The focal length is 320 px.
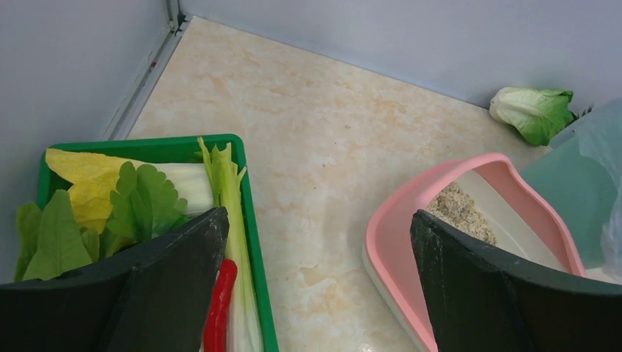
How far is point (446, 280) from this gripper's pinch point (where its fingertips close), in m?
0.063

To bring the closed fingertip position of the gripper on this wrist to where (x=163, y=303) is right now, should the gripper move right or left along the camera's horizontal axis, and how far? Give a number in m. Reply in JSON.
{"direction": "left", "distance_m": 0.043}

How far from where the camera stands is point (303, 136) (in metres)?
0.575

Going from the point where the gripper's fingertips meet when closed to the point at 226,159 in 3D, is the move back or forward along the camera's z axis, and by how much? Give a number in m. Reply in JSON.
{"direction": "forward", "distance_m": 0.263}

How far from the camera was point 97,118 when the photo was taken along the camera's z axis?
0.497 m

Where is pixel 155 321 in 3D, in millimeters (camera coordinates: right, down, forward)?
(-43, 39, 85)

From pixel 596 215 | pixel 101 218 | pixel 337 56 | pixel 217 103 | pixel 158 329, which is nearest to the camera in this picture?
pixel 158 329

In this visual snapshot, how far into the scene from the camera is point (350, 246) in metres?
0.503

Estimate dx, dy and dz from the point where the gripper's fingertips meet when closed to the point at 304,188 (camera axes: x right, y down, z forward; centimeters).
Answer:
(-2.0, 0.1, 38.0)

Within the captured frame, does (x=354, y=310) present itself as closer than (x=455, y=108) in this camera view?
Yes

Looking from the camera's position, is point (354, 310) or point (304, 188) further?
point (304, 188)

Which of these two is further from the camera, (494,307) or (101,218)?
(101,218)

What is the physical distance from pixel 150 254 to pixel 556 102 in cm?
83.3

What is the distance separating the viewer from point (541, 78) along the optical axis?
683 millimetres

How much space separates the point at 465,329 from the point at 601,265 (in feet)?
1.781

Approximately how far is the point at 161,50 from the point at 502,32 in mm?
663

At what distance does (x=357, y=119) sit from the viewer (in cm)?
62.7

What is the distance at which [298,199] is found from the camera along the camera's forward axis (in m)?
0.517

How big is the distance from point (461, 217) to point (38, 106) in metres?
0.630

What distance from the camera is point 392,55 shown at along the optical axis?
682 mm

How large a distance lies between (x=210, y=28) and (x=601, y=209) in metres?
0.725

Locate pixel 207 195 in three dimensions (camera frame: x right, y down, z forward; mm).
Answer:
(-140, 25, 408)

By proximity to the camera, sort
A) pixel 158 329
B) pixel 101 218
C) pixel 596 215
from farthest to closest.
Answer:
pixel 596 215, pixel 101 218, pixel 158 329

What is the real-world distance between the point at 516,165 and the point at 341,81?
1.383 feet

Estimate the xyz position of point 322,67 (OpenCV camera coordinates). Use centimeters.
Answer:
(1.3, -22.8, 66.7)

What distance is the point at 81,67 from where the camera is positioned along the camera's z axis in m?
0.426

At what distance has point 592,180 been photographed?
428mm
